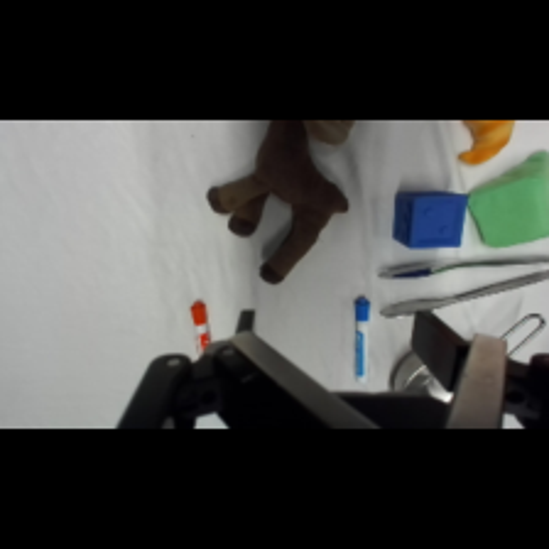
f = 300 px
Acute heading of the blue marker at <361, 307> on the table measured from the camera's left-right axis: 86°
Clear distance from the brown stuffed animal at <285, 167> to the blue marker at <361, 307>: 106 mm
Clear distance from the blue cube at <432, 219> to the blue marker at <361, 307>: 83 mm
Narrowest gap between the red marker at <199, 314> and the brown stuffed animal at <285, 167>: 94 mm
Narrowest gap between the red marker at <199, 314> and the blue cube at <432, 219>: 252 mm
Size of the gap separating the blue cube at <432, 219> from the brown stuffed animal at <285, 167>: 59 mm
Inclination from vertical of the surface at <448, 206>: 89°
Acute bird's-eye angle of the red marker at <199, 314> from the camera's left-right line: 90°
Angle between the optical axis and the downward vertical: 16°
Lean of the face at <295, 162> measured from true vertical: 74°
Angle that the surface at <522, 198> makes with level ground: 22°
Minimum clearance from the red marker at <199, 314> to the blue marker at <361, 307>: 196 mm
